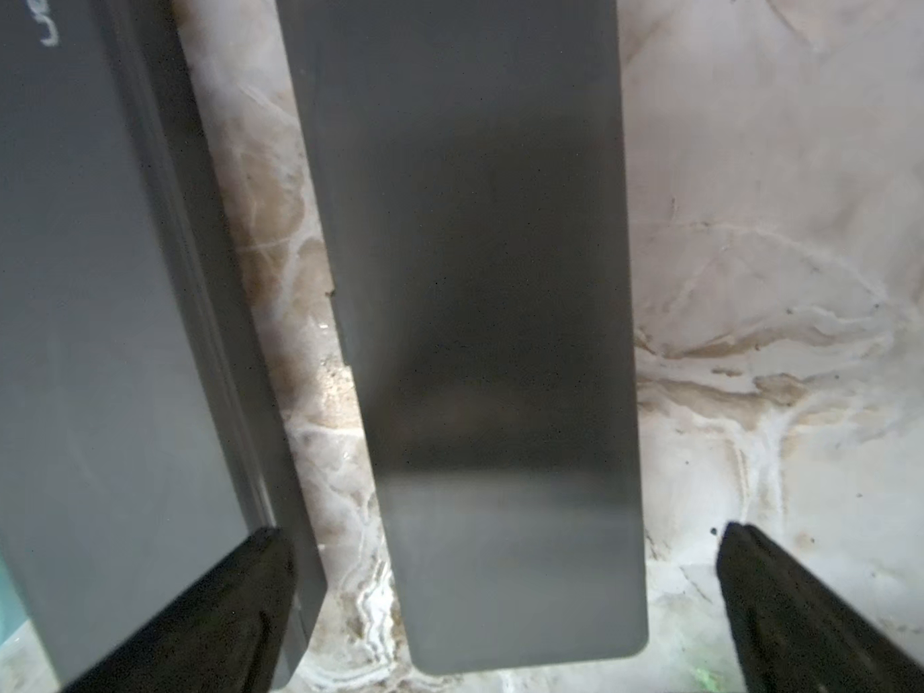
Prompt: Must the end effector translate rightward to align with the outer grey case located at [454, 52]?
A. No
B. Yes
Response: A

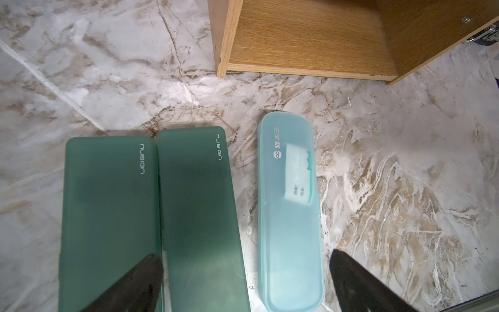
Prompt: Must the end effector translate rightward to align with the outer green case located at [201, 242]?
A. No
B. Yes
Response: A

